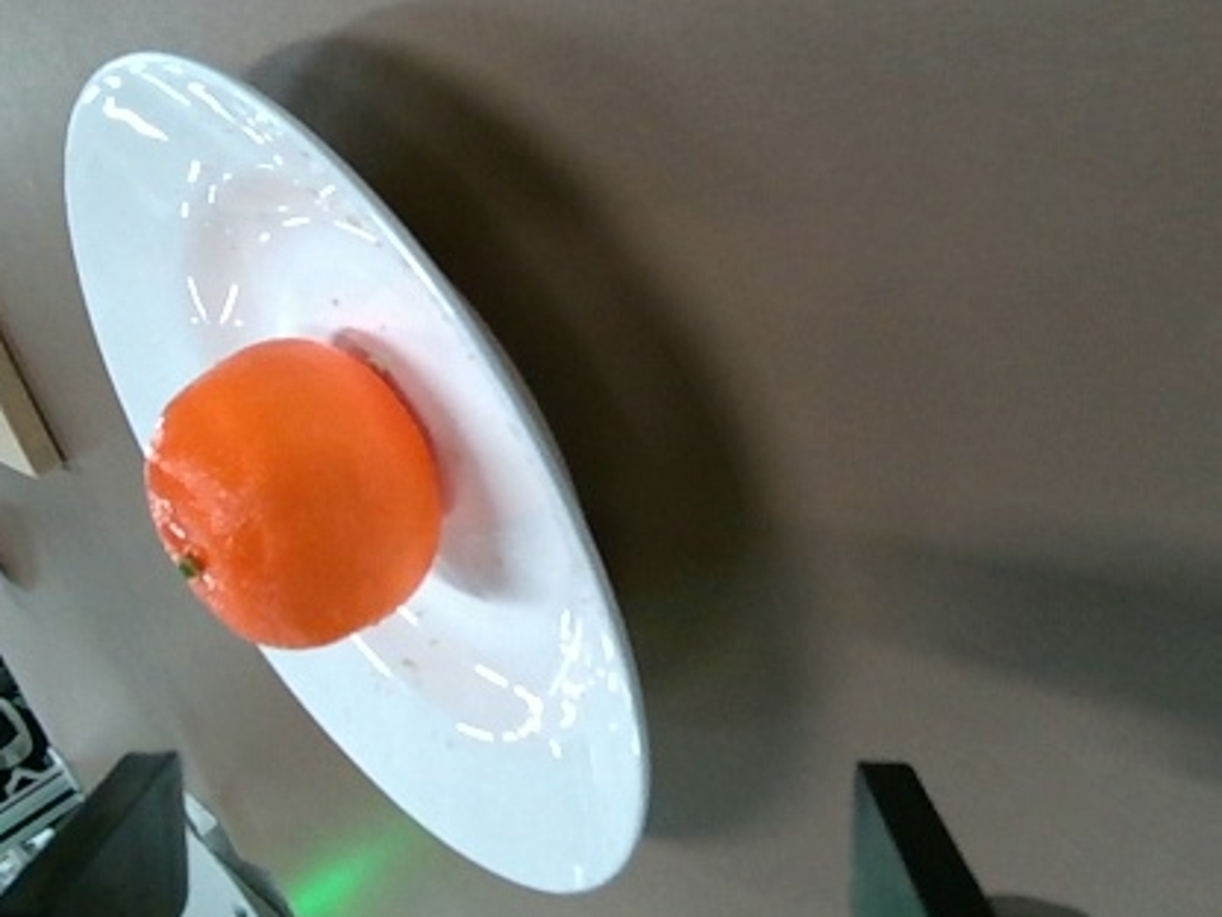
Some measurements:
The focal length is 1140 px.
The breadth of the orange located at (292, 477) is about 65 mm.
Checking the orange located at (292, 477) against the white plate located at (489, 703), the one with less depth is the orange.
